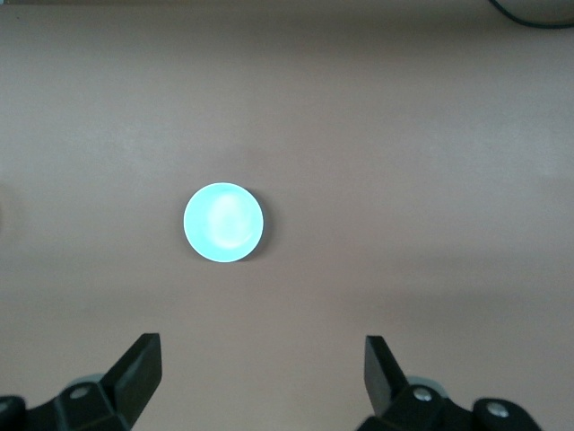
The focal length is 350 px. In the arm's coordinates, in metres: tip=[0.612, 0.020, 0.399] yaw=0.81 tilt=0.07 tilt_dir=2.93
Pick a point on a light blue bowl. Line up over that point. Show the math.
Light blue bowl: at (221, 215)
Where the gripper would land: (289, 239)
Offset right in the picture: about -0.107 m
Offset up in the picture: about 0.039 m
Picture right, in the arm's axes = (cos(yaw), sin(yaw)) = (cos(0.81), sin(0.81)) = (0.689, 0.724)
Picture up, in the arm's axes = (-sin(yaw), cos(yaw)) = (-0.724, 0.689)
Move = offset right * picture right + offset up * picture up = -0.107 * (0.689, 0.724) + 0.039 * (-0.724, 0.689) = (-0.102, -0.051) m
Target = tip + move = (0.612, 0.020) + (-0.102, -0.051) = (0.510, -0.031) m
Length of the move = sqrt((-0.102)^2 + (-0.051)^2) = 0.114 m
Lined up before the move (within 0.02 m)? 0.114 >= 0.02, so no
